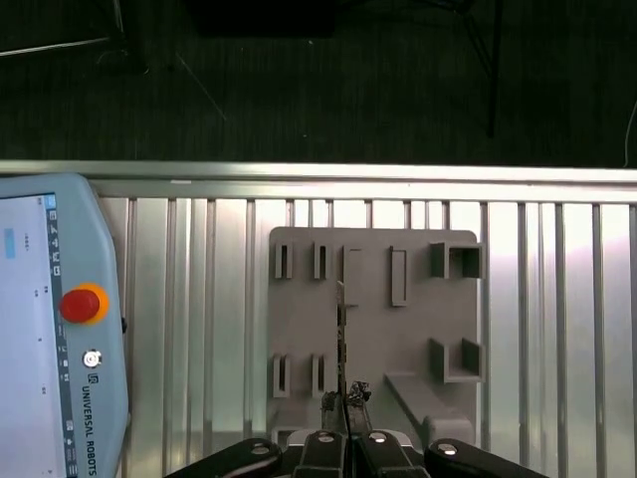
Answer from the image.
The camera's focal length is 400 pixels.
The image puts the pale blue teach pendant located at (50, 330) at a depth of thirty-six centimetres.
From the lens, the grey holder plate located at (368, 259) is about thirty-nine centimetres away.
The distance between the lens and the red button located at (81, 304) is thirty-three centimetres.
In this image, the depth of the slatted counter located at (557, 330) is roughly forty centimetres.
